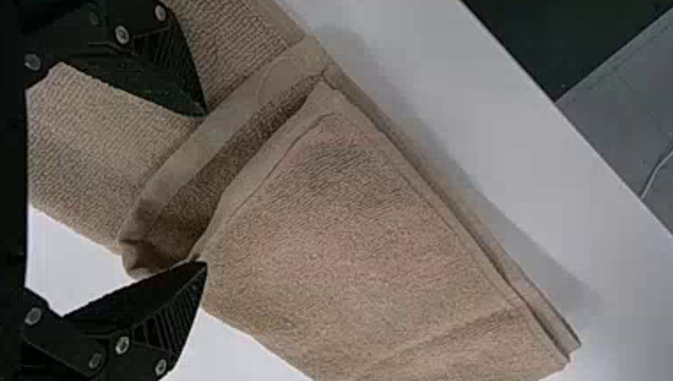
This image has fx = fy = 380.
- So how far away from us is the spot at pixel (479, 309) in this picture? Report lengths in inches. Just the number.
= 9.8
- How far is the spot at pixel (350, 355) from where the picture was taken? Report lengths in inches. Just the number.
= 10.9
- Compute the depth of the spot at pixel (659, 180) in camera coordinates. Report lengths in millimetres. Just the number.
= 1143
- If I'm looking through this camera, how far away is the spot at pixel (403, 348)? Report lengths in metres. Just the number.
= 0.274
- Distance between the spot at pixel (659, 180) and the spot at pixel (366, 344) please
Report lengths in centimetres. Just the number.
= 131.6
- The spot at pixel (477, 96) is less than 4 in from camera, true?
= no
